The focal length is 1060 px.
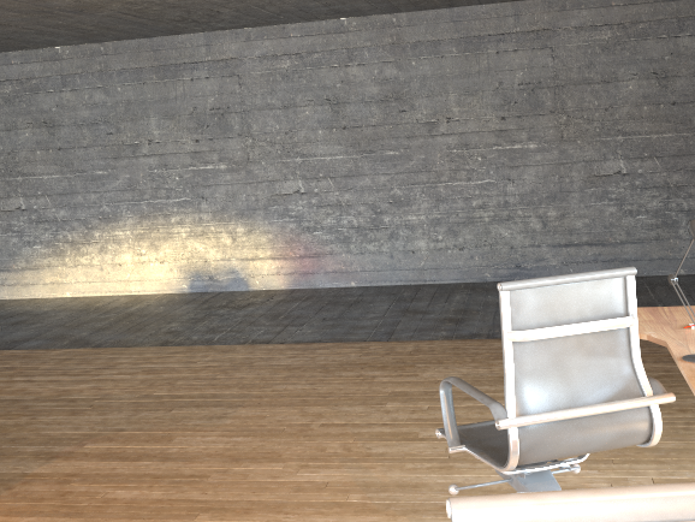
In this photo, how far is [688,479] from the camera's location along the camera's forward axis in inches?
174

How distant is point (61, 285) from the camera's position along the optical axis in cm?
1094

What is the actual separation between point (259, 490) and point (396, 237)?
5.93 metres

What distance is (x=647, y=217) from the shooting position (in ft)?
32.4

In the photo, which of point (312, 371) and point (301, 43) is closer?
point (312, 371)

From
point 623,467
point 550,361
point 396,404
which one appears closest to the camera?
point 550,361

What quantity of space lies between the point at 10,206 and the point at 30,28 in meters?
2.75

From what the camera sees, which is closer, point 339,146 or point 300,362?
point 300,362

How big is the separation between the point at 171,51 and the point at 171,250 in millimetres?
2016

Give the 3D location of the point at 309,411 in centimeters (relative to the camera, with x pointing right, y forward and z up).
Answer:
(-21, 570, -79)

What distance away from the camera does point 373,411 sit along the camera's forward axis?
18.5 ft

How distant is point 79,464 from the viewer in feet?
16.4

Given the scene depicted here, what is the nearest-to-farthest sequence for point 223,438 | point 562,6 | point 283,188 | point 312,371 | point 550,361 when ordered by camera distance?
1. point 550,361
2. point 223,438
3. point 312,371
4. point 562,6
5. point 283,188

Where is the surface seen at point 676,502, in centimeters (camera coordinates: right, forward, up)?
(53, 184, -39)

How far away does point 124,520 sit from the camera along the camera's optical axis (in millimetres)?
4272

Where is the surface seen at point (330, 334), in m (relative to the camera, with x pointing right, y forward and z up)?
(-0.14, 8.13, -0.55)

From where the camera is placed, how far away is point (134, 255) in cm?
1077

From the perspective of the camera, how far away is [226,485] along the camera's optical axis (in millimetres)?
4621

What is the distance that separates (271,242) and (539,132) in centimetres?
278

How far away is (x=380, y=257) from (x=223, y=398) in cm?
445

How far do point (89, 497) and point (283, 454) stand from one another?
0.92m

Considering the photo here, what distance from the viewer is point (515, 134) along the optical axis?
392 inches

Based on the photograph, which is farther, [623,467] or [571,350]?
[623,467]
